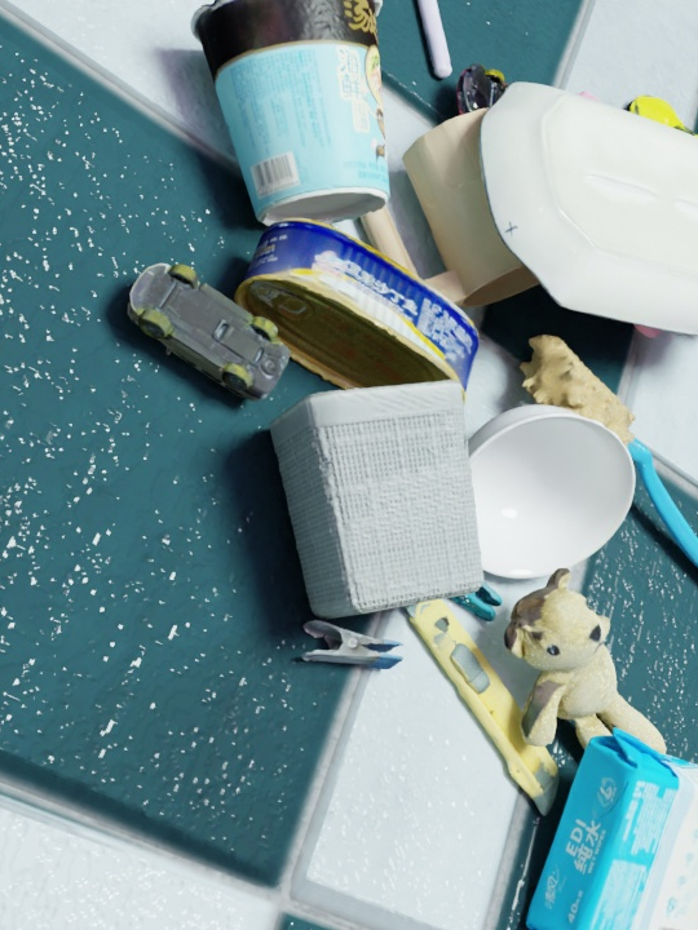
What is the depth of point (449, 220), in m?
0.723
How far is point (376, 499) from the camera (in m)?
0.602
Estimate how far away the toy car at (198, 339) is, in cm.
64.6
